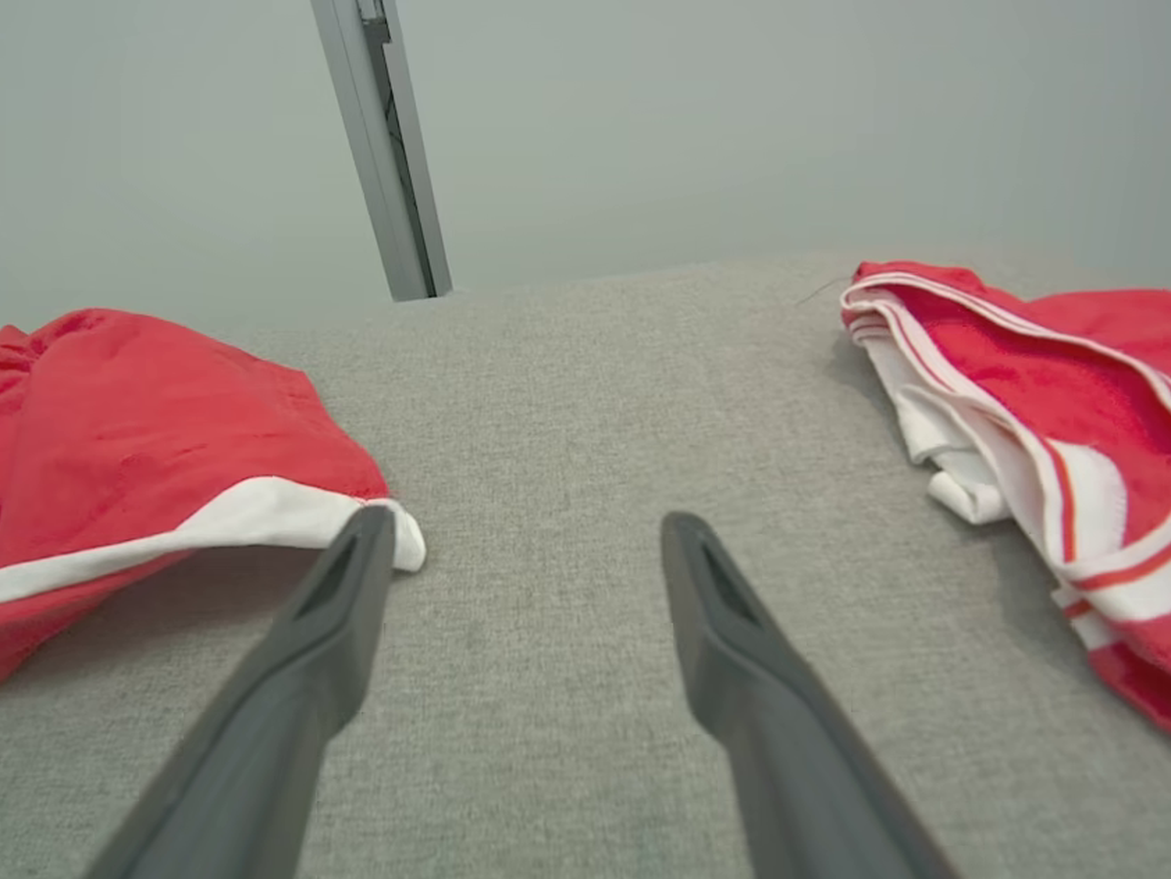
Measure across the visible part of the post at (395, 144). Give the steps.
Real size ~ 6.6 cm
Opposite edges: (352, 153), (423, 139)
Apparent size = sqrt((423 - 352)**2 + (153 - 139)**2) = 72 px
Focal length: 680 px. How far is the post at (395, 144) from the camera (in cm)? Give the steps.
Distance from the camera = focal length * real size / apparent size = 680 * 6.6 / 72 = 62.3 cm
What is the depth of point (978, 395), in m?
0.212
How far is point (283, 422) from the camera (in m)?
0.227
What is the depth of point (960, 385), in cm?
22.2
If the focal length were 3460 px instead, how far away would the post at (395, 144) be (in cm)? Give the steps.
Distance from the camera = focal length * real size / apparent size = 3460 * 6.6 / 72 = 317.2 cm
